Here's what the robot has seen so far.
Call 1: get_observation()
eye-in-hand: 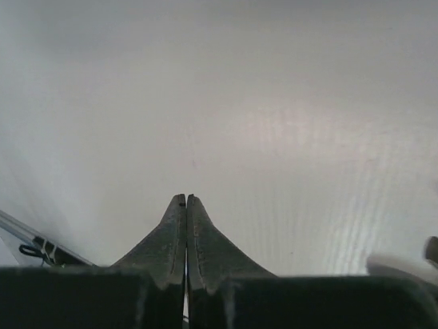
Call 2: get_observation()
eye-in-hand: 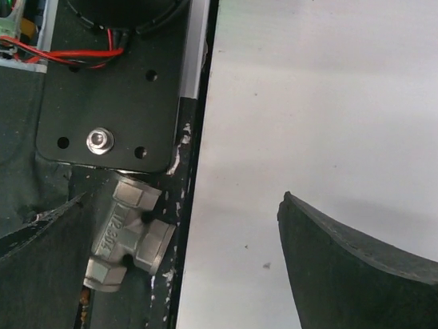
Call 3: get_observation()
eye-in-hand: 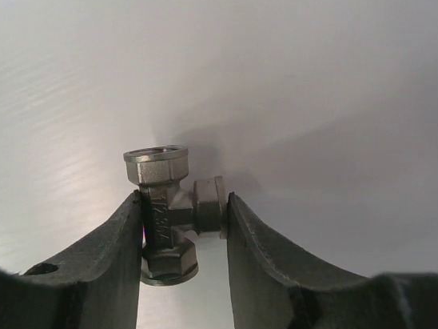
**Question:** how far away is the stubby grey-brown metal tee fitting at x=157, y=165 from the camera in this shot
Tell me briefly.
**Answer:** About 12.6 cm.

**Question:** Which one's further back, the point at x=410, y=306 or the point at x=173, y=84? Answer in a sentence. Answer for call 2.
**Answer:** The point at x=173, y=84 is the more distant one.

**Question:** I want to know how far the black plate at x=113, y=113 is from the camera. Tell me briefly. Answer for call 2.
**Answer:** 17.3 cm, roughly.

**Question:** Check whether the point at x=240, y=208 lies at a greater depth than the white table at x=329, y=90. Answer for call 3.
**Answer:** no

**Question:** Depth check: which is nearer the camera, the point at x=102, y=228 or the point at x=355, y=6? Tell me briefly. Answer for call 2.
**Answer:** Looks like the point at x=102, y=228.

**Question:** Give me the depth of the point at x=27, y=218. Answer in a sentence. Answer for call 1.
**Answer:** I'd say 56.9 cm.

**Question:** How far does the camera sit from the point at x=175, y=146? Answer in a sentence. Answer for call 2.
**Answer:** It's about 18.3 cm away.

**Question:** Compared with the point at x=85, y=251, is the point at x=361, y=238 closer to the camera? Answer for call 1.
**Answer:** yes

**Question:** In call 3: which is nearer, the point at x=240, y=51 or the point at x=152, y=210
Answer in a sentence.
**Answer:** The point at x=152, y=210 is in front.

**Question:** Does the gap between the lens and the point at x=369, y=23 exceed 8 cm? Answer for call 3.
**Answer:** yes

